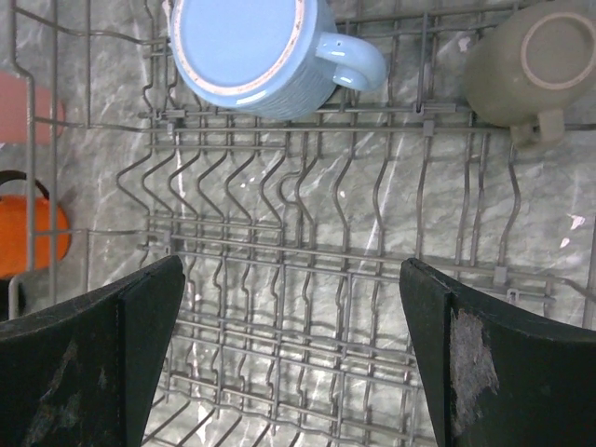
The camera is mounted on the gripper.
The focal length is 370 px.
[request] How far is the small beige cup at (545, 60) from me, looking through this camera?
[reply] Relative to the camera, the small beige cup at (545, 60) sits at a depth of 19.6 cm.
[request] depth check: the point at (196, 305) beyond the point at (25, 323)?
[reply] yes
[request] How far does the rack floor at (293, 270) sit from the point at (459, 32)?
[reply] The segment joining the point at (459, 32) and the rack floor at (293, 270) has a length of 22.6 cm.
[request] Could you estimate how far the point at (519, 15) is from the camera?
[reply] The camera sees the point at (519, 15) at a depth of 20.1 cm.
